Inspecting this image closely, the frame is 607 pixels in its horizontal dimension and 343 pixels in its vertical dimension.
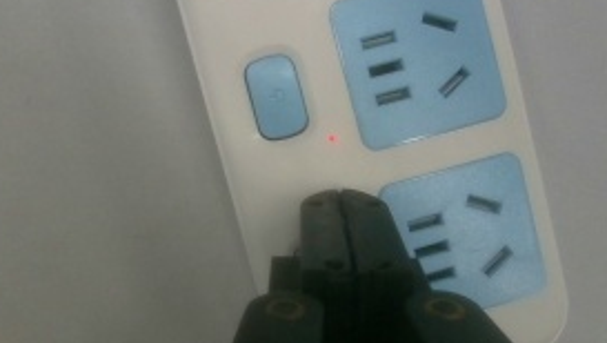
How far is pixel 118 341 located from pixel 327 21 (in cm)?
10.3

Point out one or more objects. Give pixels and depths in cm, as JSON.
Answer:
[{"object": "power strip", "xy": [205, 65], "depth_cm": 10.7}, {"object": "blue switch button", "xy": [276, 99], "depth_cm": 10.7}, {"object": "small red light", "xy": [332, 136], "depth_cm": 10.8}]

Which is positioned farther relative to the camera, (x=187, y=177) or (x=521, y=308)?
(x=187, y=177)

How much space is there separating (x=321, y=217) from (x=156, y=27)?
7.6 centimetres

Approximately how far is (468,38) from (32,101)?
0.113 metres

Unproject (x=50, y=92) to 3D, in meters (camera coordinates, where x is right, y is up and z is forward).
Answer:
(-0.069, 0.021, 0.132)

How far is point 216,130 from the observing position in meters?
0.107

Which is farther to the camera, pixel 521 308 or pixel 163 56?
pixel 163 56

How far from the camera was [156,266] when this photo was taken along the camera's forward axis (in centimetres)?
13.4

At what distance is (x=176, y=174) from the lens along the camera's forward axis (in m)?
0.134

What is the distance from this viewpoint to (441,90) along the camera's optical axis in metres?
0.110

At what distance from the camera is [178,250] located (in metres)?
0.134

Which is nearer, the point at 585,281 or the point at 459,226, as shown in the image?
the point at 459,226

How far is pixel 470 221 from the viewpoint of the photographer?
0.111m

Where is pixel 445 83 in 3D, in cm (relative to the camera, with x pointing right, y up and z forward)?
(3.2, 2.0, 11.0)

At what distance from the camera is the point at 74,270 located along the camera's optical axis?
0.434 feet

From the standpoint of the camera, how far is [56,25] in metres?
0.132

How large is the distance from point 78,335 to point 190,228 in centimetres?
4.4
